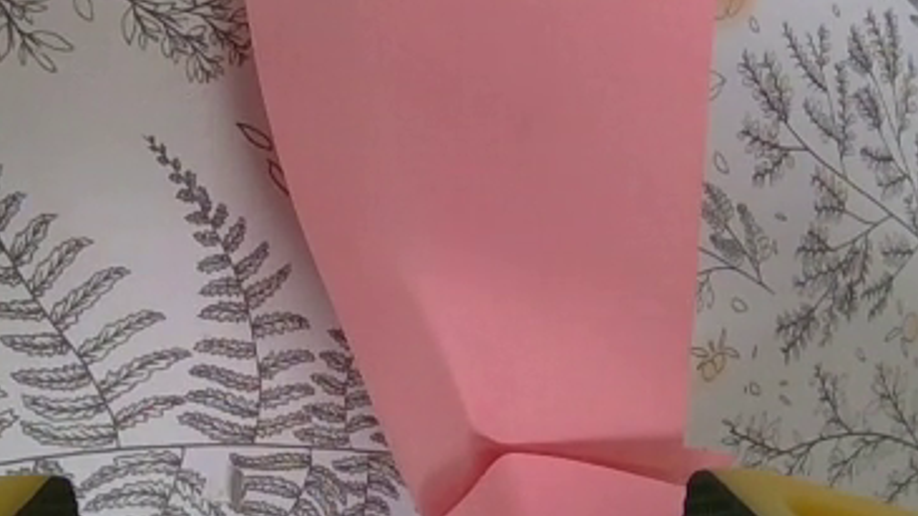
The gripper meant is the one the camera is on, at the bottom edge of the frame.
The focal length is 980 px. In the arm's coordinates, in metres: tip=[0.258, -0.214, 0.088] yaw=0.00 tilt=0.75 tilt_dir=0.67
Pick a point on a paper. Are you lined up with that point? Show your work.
Paper: at (494, 217)
Going straight down, the gripper lands at: (100, 369)
Offset right in the picture: about 0.071 m
Offset up in the picture: about 0.021 m
Picture right, in the arm's axes = (cos(yaw), sin(yaw)) = (cos(0.00), sin(0.00)) = (1.000, 0.000)
Picture up, in the arm's axes = (-sin(yaw), cos(yaw)) = (0.000, 1.000)
Move = offset right * picture right + offset up * picture up = 0.071 * (1.000, 0.000) + 0.021 * (0.000, 1.000) = (0.071, 0.021) m
New position = tip + move = (0.258, -0.214) + (0.071, 0.021) = (0.329, -0.193) m
Distance to move = sqrt(0.071^2 + 0.021^2) = 0.074 m
Lined up (within 0.02 m)? 0.074 >= 0.02, so no
